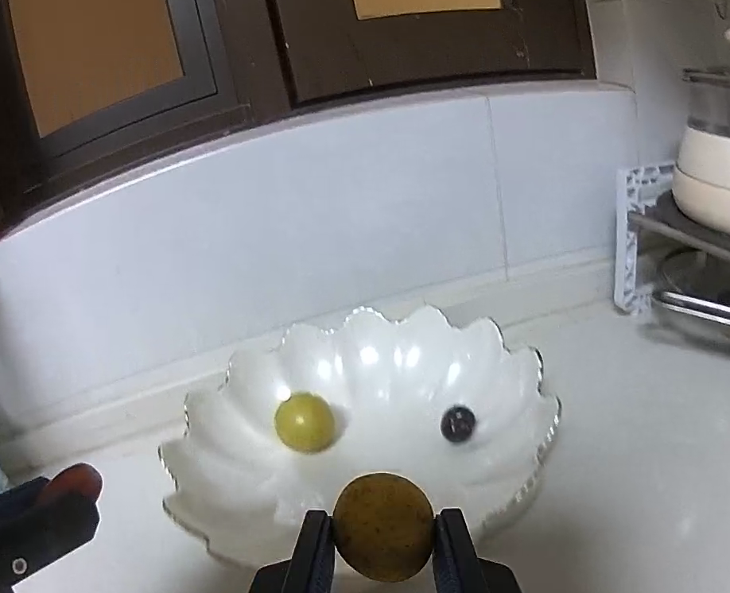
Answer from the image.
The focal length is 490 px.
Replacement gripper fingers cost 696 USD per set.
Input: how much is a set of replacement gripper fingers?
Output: A set costs 696 USD.
Input: Out of the surface at (677, 343) and the round olive-yellow fruit at (383, 529), which one is the farther away? Use a full sentence.
Output: Of the surface at (677, 343) and the round olive-yellow fruit at (383, 529), the one with the larger depth is the surface at (677, 343).
Input: Say the depth of the surface at (186, 589). A rough figure will do. Use a full sentence.
Output: The z-distance from the camera to the surface at (186, 589) is 284 millimetres.
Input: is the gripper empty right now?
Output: No, it's holding something round.
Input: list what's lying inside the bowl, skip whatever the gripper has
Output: yellow-green round fruit, small dark ball
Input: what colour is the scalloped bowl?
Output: The bowl is white with a thin metallic-looking rim.
